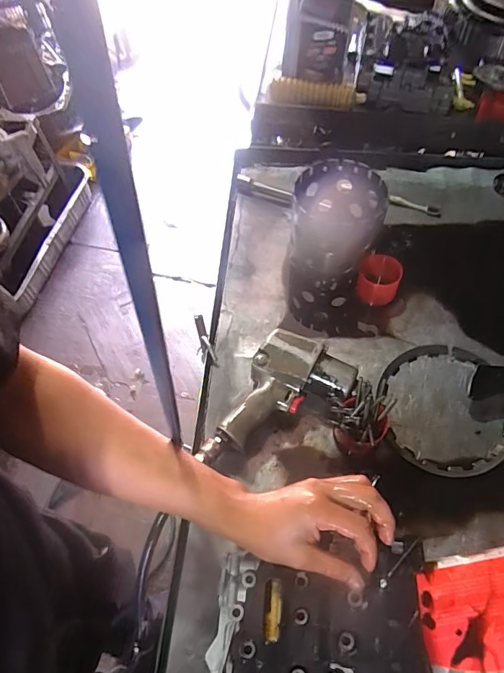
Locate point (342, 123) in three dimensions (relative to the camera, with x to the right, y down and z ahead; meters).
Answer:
(0.181, -0.392, 0.897)

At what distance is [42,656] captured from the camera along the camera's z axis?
13.52 inches

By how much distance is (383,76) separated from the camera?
2.933 feet

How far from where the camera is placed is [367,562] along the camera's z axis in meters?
0.363

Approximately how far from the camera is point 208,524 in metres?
0.379

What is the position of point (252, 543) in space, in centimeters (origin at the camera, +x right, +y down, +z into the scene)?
(0.2, 18.7, 36.6)

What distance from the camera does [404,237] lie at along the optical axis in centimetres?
127.9

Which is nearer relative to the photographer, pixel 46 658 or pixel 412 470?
pixel 46 658

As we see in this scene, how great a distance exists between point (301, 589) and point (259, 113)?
2.820 ft

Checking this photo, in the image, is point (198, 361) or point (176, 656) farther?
point (198, 361)

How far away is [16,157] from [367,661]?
6.053 feet

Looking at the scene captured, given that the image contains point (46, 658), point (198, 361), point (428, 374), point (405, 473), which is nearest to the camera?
point (46, 658)

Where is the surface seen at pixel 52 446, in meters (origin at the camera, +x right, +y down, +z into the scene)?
(-0.172, 0.102, 0.385)

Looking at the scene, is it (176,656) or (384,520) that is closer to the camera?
(384,520)

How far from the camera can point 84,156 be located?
2.346 metres

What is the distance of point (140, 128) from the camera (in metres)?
2.688

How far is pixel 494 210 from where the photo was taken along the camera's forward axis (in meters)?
0.828

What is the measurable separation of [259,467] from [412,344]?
29.3 cm

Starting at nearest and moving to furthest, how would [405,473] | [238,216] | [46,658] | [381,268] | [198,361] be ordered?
[46,658] < [405,473] < [381,268] < [238,216] < [198,361]

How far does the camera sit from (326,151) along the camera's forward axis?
0.875m

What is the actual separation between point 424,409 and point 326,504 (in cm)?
29.9

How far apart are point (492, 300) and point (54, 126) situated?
6.727 feet

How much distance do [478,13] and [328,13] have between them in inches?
14.04
